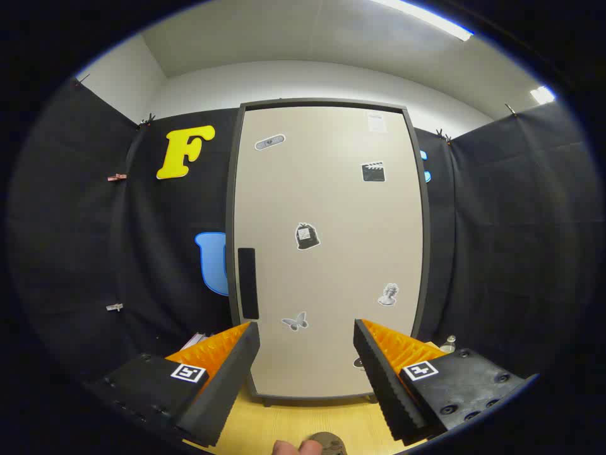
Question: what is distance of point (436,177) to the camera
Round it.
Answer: ~96 cm

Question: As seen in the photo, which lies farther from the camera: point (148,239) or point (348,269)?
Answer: point (148,239)

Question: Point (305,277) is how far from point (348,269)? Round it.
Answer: ~8 cm

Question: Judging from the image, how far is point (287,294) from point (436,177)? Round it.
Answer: ~109 cm

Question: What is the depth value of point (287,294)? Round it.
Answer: ~37 cm

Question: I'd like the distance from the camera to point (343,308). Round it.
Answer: ~36 cm

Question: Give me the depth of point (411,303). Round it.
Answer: ~35 cm

